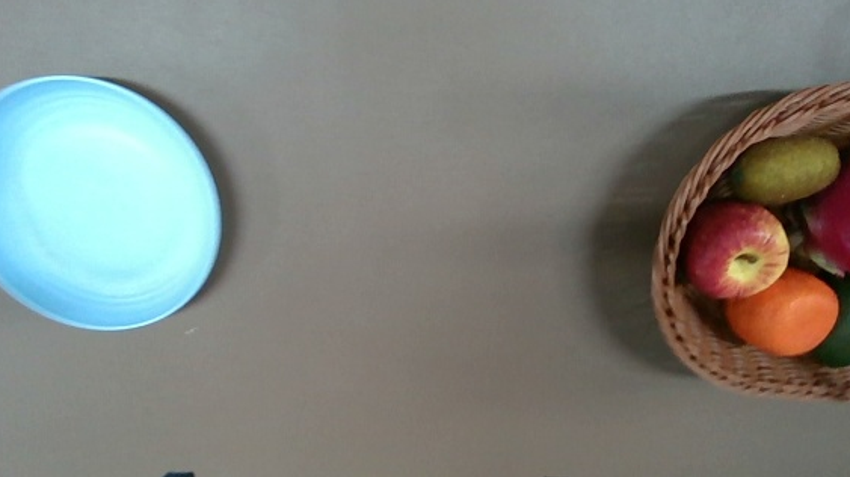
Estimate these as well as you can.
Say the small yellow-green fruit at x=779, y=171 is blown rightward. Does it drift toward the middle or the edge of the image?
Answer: the edge
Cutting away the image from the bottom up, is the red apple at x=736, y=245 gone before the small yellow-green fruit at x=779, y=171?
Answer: yes
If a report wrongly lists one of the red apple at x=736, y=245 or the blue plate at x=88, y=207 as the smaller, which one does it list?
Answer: the blue plate
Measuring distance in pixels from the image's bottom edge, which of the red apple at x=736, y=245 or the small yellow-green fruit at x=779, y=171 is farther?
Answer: the small yellow-green fruit
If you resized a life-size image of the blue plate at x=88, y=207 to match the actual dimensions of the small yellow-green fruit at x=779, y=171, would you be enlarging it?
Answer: no
